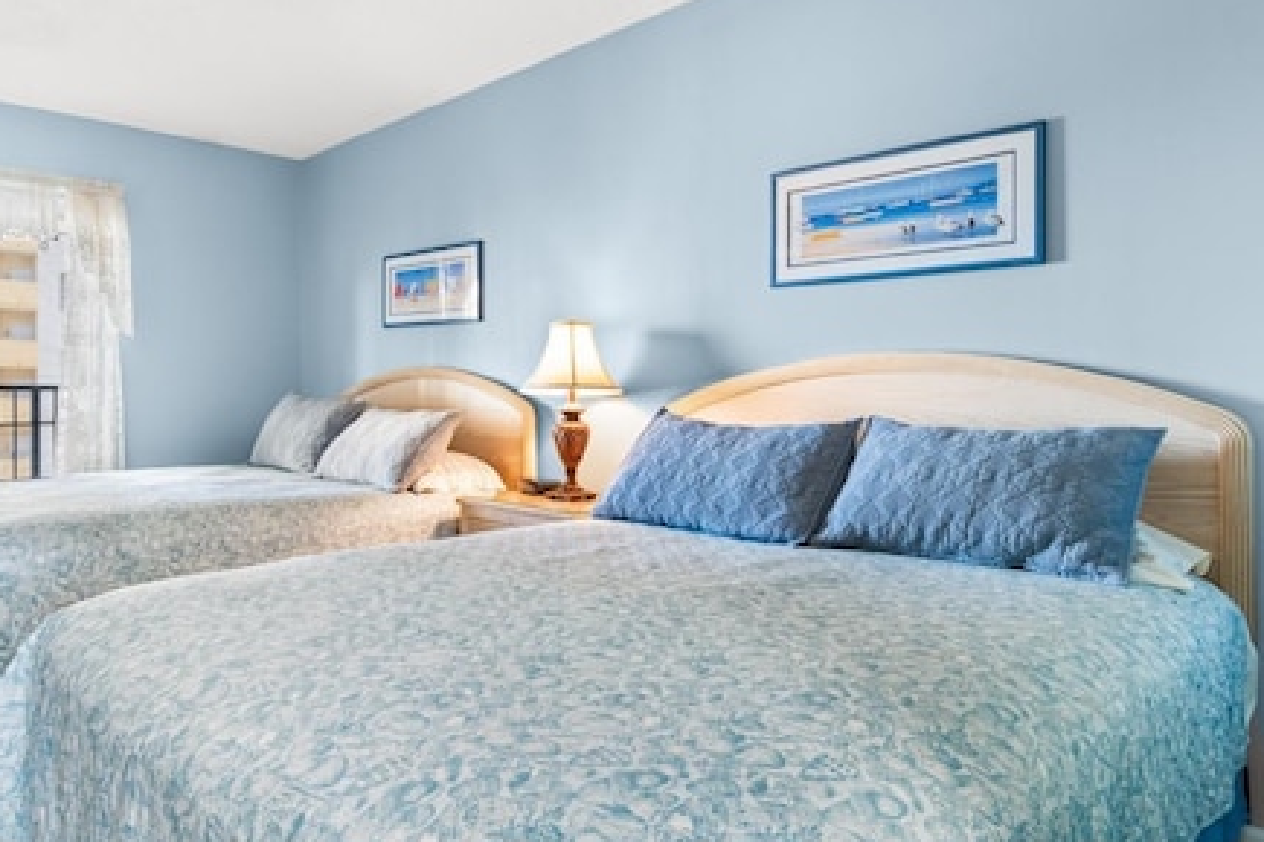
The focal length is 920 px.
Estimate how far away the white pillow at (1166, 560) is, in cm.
182.6
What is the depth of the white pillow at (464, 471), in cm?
353.9
